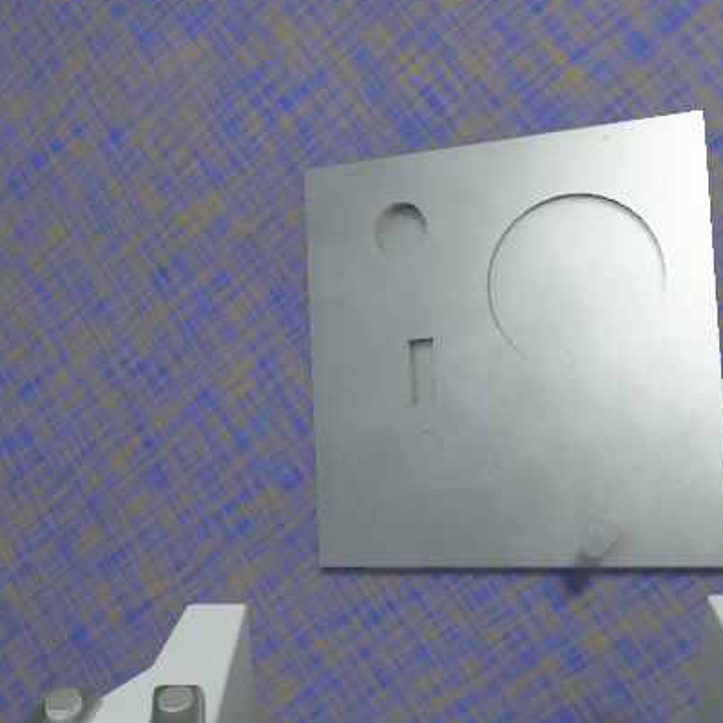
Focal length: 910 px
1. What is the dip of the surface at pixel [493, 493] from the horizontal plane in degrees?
approximately 0°
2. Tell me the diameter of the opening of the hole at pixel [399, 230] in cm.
approximately 1.8 cm
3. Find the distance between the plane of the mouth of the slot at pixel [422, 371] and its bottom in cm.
approximately 0.7 cm
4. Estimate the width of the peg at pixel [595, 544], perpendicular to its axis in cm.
approximately 0.7 cm
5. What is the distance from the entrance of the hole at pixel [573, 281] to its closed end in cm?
approximately 0.4 cm
